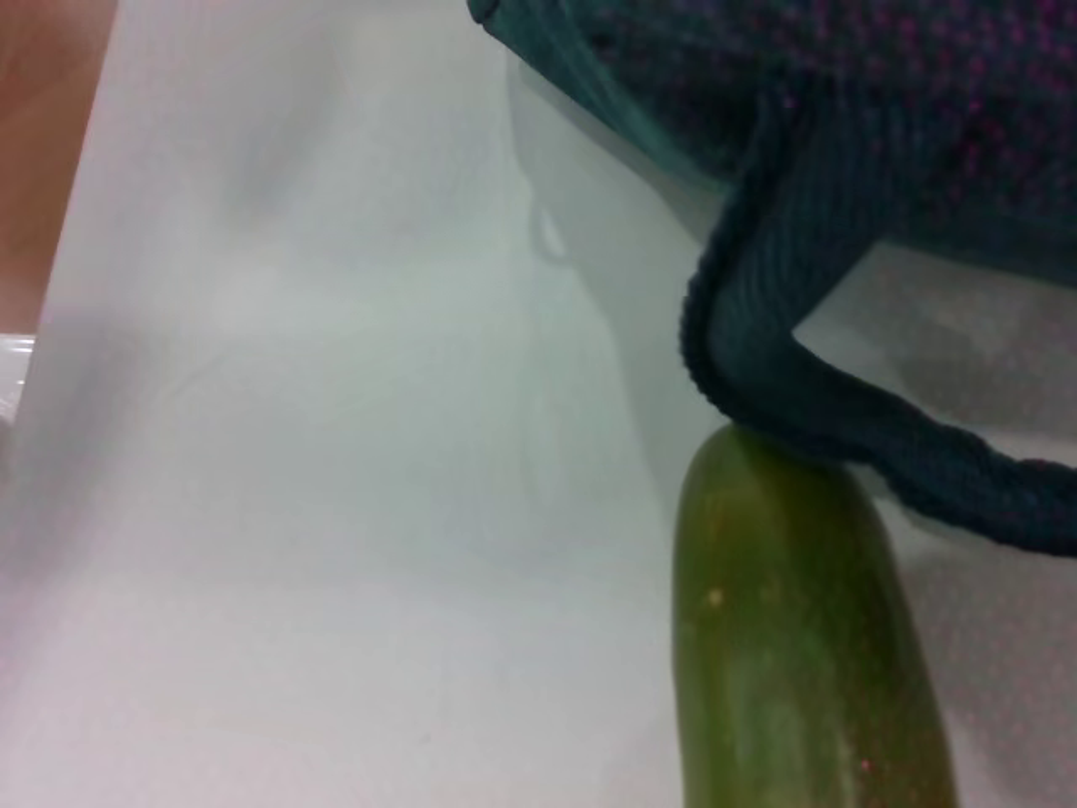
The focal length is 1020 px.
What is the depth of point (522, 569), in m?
0.22
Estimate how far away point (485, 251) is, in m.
0.24
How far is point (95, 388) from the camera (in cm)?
24.8
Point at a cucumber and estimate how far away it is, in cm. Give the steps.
Pixel: (801, 657)
Endpoints: (672, 626), (909, 612)
Size in the image = sqrt((909 - 672)**2 + (626 - 612)**2) = 237 px
True size ~ 4.2 cm
Depth = focal length * true size / size in the image = 1020 * 4.2 / 237 = 18.1 cm
